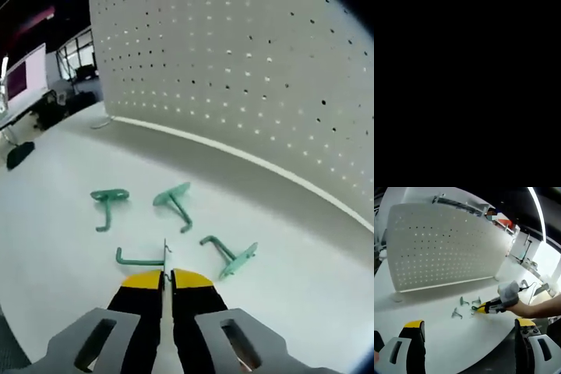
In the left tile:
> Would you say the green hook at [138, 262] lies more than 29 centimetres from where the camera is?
no
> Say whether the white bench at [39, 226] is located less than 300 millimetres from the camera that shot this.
yes
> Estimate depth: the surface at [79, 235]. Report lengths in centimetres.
14.2 centimetres
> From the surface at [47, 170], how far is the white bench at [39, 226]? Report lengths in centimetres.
12.7 centimetres
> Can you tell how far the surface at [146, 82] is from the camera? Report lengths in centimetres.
24.5 centimetres
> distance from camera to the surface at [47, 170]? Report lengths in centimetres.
21.8 centimetres
